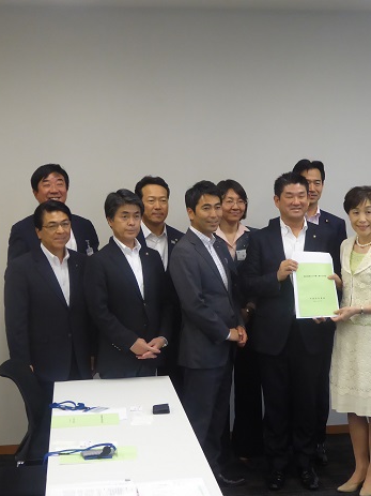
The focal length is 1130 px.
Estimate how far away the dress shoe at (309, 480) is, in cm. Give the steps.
Opposite edges: (311, 466), (311, 490)
True span across the view: about 13.5 cm
Span in the image = 490 - 466 = 24 px
Depth = focal length * true span / span in the image = 1130 * 13.5 / 24 = 635.6 cm
